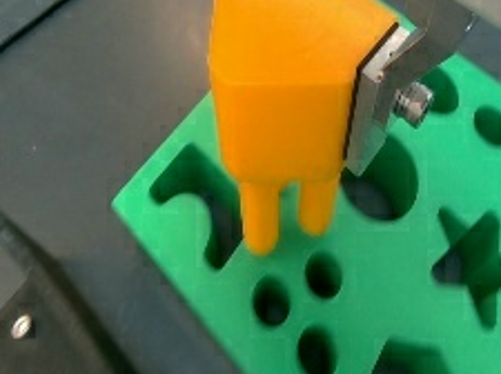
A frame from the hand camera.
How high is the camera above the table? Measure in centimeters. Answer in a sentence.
It's 24.2 cm up.
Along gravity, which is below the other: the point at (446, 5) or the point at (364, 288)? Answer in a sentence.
It's the point at (364, 288).
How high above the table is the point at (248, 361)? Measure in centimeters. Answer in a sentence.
It's 4.9 cm up.
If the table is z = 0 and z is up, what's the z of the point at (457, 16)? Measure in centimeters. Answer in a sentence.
Its height is 18.4 cm.
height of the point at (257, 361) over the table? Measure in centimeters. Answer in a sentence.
It's 4.9 cm up.
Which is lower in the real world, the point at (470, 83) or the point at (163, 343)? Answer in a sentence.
It's the point at (163, 343).
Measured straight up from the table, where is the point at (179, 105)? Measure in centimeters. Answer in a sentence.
It's 0.0 cm up.
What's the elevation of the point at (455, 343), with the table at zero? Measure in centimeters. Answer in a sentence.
Its height is 5.0 cm.
